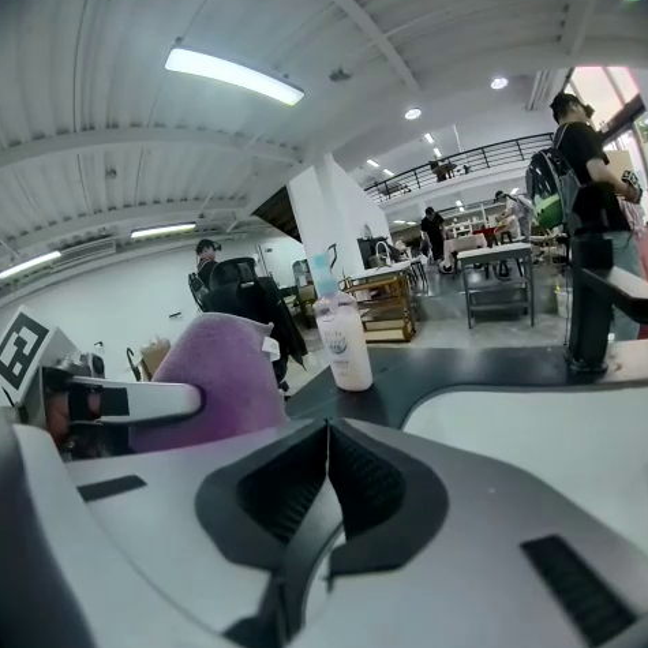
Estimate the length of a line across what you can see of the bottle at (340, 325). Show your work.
Actual size ≈ 19.0 cm
Edge pixels: (319, 255), (360, 391)
Size in pixels = sqrt((360 - 319)^2 + (391 - 255)^2) = 142 px
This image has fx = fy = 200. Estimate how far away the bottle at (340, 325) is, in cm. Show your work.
Distance = focal length * actual size / size in pixels = 200 * 19.0 / 142 = 26.8 cm
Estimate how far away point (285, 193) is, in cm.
364.3
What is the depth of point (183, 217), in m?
3.269
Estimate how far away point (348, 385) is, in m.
0.278
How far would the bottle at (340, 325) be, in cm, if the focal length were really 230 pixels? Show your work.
Distance = focal length * actual size / size in pixels = 230 * 19.0 / 142 = 30.8 cm
